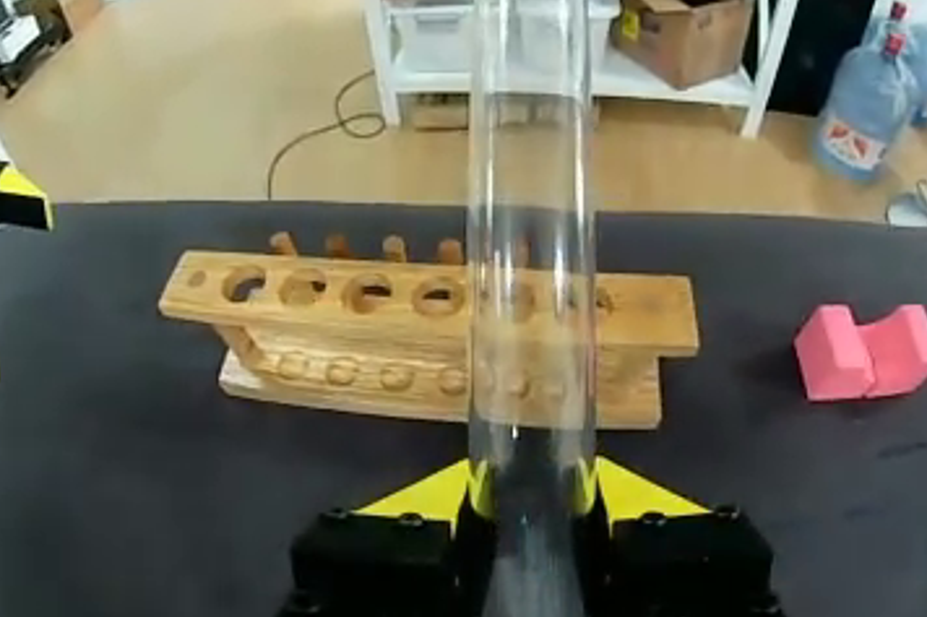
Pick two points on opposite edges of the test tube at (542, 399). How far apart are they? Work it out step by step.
Real size ≈ 2.3 cm
Edge pixels: (470, 399), (594, 399)
Size in the image = 594 - 470 = 124 px
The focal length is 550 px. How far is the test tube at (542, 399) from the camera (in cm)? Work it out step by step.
Distance = focal length × real size / size in the image = 550 × 2.3 / 124 = 10.2 cm
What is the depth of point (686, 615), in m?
0.06
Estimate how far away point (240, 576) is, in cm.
20.9
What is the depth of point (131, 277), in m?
0.32
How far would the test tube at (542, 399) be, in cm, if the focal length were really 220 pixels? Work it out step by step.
Distance = focal length × real size / size in the image = 220 × 2.3 / 124 = 4.1 cm
